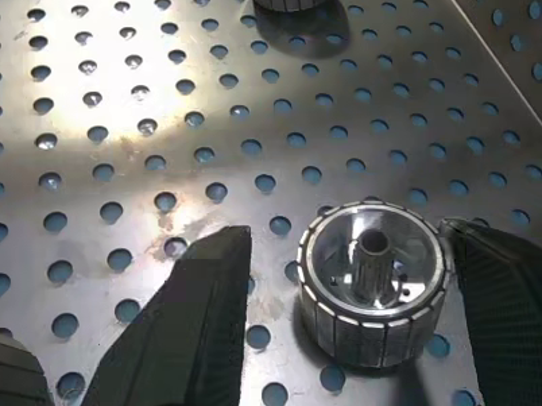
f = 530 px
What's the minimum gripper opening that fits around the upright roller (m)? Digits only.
0.034
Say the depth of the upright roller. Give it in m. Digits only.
0.121
